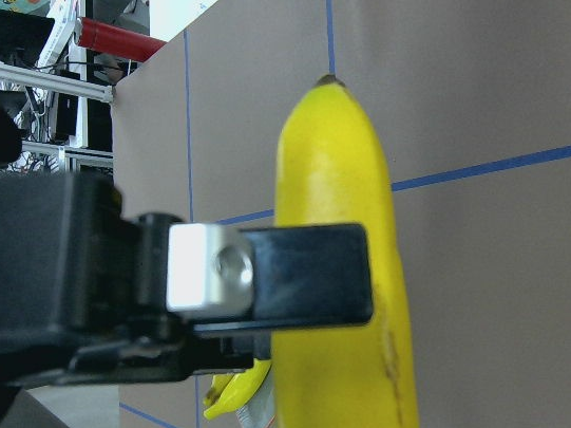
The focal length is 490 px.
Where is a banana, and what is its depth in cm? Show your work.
Location: (242, 387)
Opposite edges: (230, 381), (248, 399)
Size in the image = √((248 - 230)² + (399 - 381)²) = 25 px
Real size ≈ 3.8 cm
Depth = focal length × real size / size in the image = 490 × 3.8 / 25 = 74.5 cm
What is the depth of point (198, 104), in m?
0.928
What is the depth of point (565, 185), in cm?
43.7
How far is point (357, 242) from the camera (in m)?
0.101
